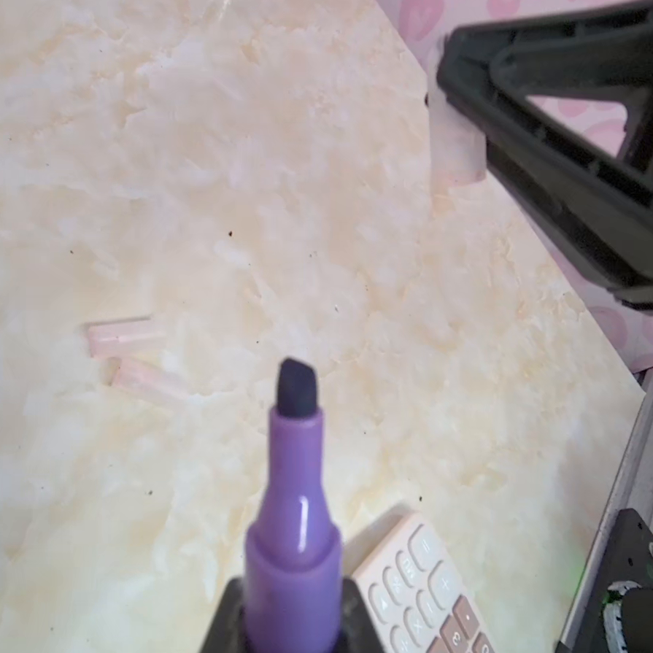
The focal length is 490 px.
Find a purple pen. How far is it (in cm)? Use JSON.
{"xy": [294, 535], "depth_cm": 6.7}
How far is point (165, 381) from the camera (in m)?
0.26
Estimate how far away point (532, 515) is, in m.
0.36
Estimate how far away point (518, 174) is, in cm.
14.0
